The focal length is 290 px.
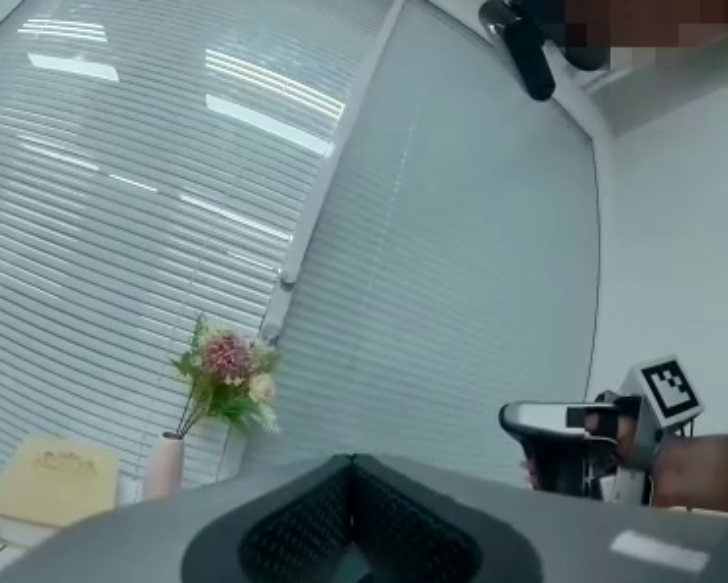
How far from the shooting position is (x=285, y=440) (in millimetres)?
519

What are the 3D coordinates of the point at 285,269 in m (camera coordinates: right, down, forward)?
(-0.149, -0.042, 0.551)

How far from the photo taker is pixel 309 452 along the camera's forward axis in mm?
532

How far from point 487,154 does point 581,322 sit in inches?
26.89

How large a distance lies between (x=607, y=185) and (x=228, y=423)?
1.78 m

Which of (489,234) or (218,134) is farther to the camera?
(489,234)

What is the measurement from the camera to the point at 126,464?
15.91 inches

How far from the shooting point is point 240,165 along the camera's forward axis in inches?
21.90

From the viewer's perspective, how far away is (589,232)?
1.05 meters

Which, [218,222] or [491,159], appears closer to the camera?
[218,222]

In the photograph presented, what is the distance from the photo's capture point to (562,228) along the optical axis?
0.96m

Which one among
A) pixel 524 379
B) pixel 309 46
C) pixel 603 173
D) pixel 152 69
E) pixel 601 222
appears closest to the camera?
pixel 152 69

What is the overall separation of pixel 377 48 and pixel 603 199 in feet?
3.87

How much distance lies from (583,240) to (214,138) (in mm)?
1266

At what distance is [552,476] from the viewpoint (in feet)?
0.77

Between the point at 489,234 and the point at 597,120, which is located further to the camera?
the point at 597,120

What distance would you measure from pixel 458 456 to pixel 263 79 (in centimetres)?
103.1

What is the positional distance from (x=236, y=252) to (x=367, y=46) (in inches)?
28.18

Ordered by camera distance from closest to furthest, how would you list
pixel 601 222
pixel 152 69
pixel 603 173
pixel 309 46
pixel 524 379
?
pixel 152 69 → pixel 309 46 → pixel 524 379 → pixel 601 222 → pixel 603 173

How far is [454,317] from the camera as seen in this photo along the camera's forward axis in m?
0.71

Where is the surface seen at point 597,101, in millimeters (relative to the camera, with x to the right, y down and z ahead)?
(1378, -1153, 1346)

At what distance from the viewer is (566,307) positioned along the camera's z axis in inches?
35.74

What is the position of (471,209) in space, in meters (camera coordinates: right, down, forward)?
(0.295, -0.229, 0.780)
